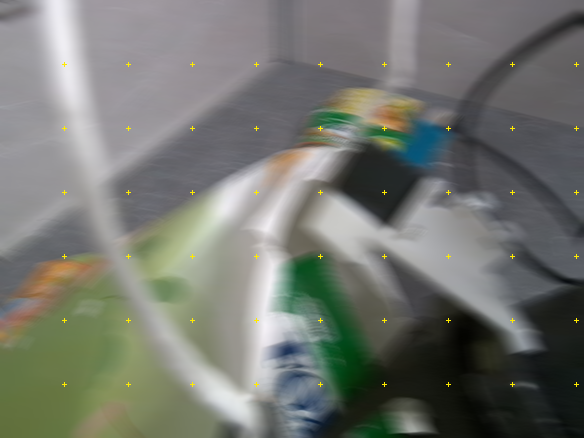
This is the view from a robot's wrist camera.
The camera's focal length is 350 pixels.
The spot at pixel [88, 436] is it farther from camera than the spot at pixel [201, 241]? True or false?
false

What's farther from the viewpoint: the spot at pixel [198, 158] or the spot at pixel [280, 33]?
the spot at pixel [280, 33]

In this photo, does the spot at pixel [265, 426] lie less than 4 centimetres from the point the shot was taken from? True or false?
false

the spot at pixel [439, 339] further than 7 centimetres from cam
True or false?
true

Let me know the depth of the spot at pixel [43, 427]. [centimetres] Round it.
about 13 centimetres

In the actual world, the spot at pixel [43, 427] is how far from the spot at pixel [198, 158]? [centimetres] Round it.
about 45 centimetres

